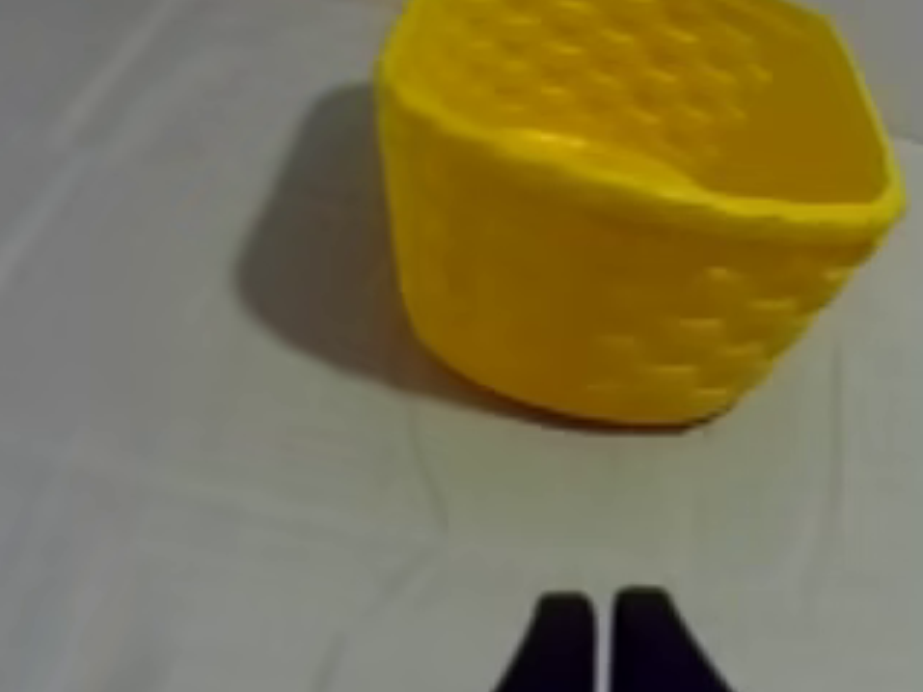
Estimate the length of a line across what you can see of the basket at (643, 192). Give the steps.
True size ≈ 16.9 cm
Edge pixels: (379, 97), (852, 271)
Size in pixels = √((852 − 379)² + (271 − 97)²) = 504 px
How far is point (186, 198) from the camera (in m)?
0.475
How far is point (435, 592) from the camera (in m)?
0.343
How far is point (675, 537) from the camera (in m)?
0.388
